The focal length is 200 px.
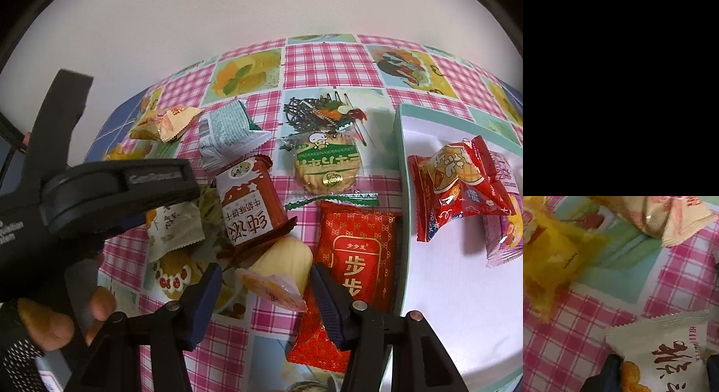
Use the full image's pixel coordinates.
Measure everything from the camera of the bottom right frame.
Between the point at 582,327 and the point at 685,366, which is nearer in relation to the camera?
the point at 685,366

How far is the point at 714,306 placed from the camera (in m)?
0.123

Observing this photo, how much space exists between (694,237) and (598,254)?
0.074m

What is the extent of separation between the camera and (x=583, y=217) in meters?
0.163

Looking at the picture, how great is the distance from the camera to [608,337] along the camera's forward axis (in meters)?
0.114

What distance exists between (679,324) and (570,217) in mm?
130

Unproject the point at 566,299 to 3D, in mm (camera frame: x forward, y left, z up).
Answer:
(138, 39, -3)

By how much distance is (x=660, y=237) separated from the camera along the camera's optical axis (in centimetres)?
13.9

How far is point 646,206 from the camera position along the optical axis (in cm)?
13.5

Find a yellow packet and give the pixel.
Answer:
(538, 248)

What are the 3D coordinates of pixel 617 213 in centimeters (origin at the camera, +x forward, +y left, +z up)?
(15.5, 0.5, 6.5)

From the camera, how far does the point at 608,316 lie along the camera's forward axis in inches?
5.15

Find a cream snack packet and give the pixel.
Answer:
(667, 387)

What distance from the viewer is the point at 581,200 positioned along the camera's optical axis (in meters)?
0.172

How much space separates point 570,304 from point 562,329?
17 mm

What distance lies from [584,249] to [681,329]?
0.300 feet

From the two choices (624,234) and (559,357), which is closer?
(559,357)

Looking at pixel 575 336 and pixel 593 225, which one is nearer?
pixel 575 336

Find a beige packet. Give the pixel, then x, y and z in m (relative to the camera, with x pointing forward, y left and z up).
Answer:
(649, 208), at (0.134, -0.018, 0.062)

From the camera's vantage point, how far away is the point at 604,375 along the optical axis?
9.1 cm
